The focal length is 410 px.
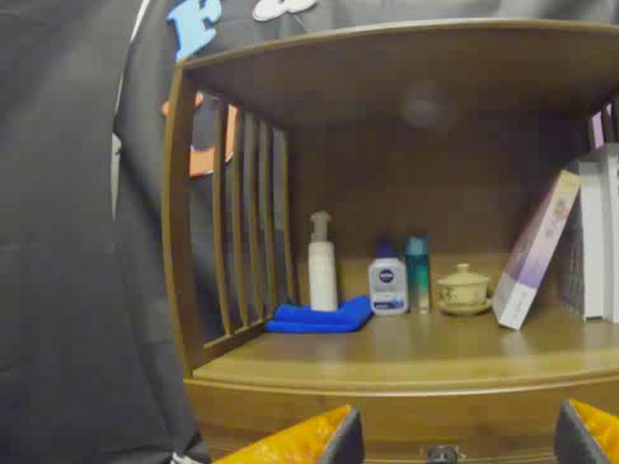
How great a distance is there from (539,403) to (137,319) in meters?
1.25

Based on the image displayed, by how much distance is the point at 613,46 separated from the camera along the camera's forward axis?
309mm

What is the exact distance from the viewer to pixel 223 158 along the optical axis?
1.798 ft

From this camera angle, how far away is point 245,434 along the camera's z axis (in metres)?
0.40

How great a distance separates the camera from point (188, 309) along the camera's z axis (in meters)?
0.44

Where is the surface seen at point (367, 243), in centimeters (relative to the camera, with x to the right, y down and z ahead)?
(10.6, 2.4, 73.8)

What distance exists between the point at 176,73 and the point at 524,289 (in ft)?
1.79

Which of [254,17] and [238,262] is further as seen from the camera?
[254,17]

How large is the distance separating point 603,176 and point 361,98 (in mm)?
373

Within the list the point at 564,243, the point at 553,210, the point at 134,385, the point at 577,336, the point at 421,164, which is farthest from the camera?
the point at 134,385

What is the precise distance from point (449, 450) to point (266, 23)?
142.8 centimetres

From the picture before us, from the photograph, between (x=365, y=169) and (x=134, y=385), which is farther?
(x=134, y=385)

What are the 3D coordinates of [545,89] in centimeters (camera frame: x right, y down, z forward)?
(32.0, -24.6, 48.5)

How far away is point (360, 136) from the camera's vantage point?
74.7cm

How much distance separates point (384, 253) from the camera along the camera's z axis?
0.69 m

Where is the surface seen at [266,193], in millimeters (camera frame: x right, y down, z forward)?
(-74, -71, 679)

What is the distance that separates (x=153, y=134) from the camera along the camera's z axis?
48.79 inches

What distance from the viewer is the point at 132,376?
4.014 ft

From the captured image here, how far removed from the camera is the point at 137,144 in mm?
1254

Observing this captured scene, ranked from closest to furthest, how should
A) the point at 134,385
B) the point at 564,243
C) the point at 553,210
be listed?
the point at 553,210 → the point at 564,243 → the point at 134,385

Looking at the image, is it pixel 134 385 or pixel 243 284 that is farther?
pixel 134 385

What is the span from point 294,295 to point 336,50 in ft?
1.65

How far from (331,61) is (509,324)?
17.46 inches
